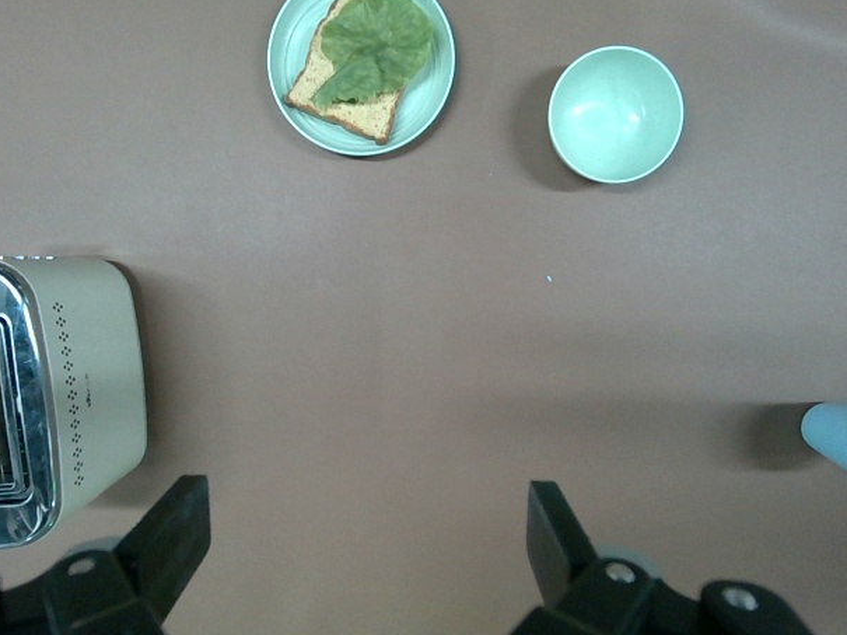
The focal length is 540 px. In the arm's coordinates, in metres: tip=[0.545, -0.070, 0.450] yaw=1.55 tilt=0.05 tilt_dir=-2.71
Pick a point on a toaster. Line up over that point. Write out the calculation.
Toaster: at (49, 407)
Where the gripper would land: (404, 342)
Error right in the picture ≈ -0.300 m
Error up in the picture ≈ -0.032 m
Picture right, in the arm's axes = (cos(yaw), sin(yaw)) = (cos(1.55), sin(1.55)) = (0.021, 1.000)
Picture up, in the arm's axes = (-sin(yaw), cos(yaw)) = (-1.000, 0.021)
Move = error right × picture right + error up × picture up = -0.300 × (0.021, 1.000) + (-0.032) × (-1.000, 0.021) = (0.026, -0.301) m
New position = tip + move = (0.545, -0.070) + (0.026, -0.301) = (0.571, -0.371) m
Length of the move = √(0.026² + (-0.301)²) = 0.302 m
Already lined up (within 0.02 m)? 0.302 ≥ 0.02, so no
